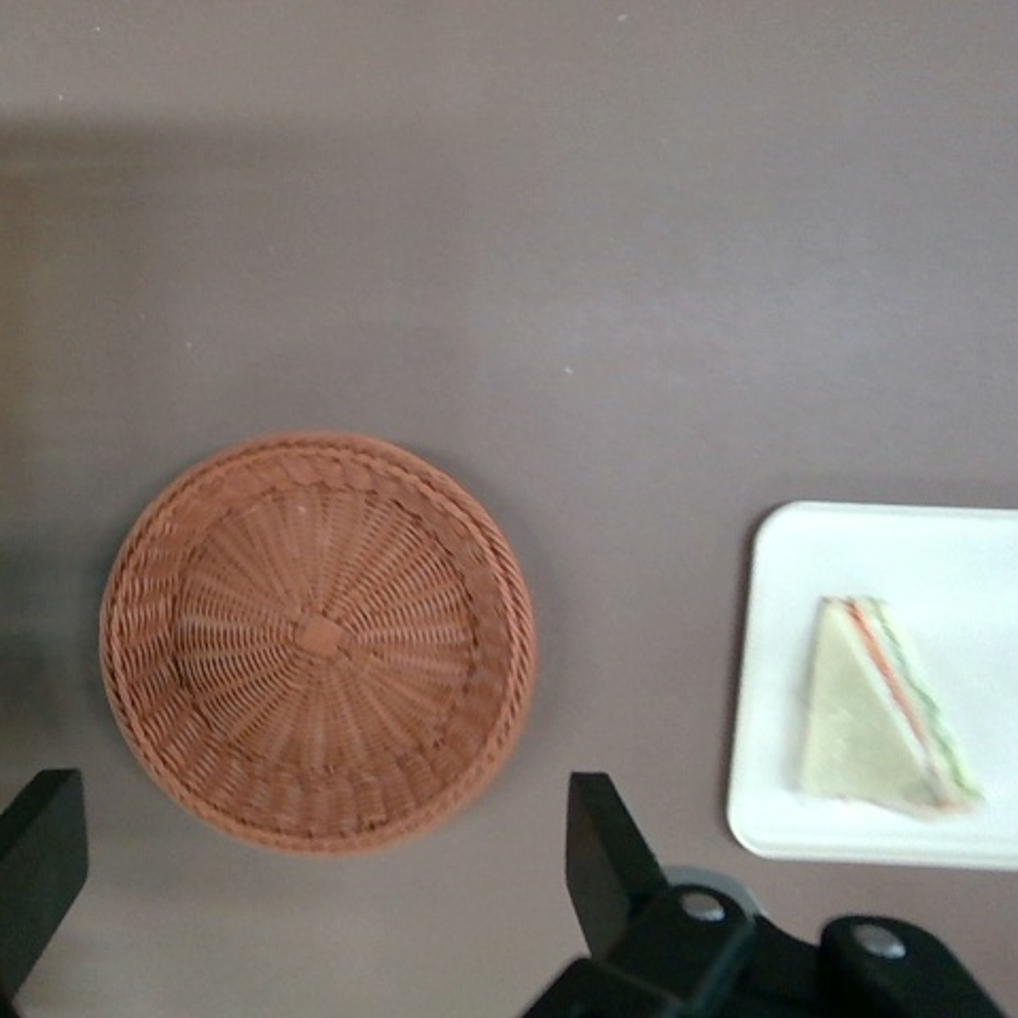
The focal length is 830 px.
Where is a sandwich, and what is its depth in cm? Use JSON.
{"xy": [879, 709], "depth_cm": 59.7}
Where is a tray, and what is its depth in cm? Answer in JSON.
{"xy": [983, 571], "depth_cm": 58.1}
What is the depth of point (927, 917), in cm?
62.0
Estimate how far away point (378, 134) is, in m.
0.559
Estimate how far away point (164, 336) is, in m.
0.581
